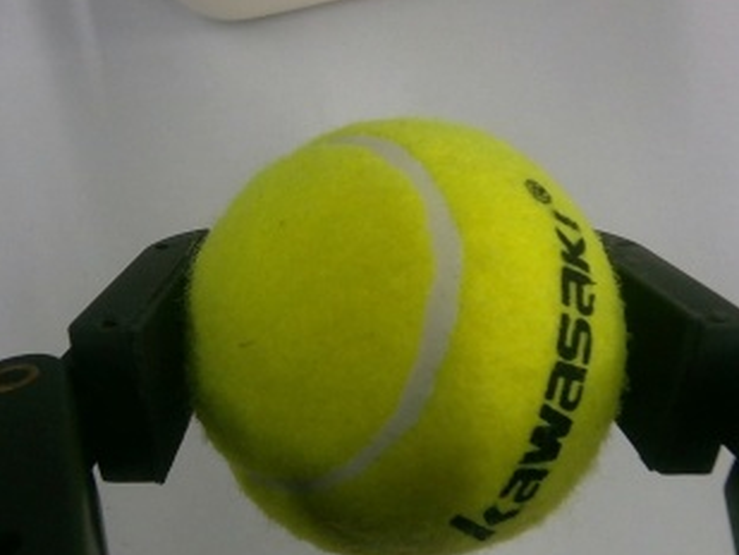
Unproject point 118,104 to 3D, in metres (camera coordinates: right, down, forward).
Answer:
(-0.107, -0.074, 0.217)

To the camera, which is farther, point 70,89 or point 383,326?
point 70,89

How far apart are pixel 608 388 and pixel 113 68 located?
229 millimetres

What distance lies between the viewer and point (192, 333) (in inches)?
3.10

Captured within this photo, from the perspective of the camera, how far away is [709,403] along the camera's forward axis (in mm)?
76

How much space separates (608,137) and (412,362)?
0.21 metres

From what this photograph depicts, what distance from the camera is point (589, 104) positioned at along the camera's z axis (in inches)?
9.14

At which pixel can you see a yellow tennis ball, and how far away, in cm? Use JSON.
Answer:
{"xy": [407, 336], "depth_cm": 6.4}

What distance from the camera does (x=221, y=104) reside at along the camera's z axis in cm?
22.0

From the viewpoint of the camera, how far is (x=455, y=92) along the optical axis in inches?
8.96

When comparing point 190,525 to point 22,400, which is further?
point 190,525

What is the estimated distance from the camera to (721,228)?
0.774 feet

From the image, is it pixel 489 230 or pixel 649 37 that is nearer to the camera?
pixel 489 230

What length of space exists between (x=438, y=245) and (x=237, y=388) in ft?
0.11

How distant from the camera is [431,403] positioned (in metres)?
0.06

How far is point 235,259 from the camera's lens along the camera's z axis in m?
0.07

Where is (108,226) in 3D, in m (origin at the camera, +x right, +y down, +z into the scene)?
(-0.110, -0.022, 0.215)

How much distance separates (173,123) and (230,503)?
16.3cm
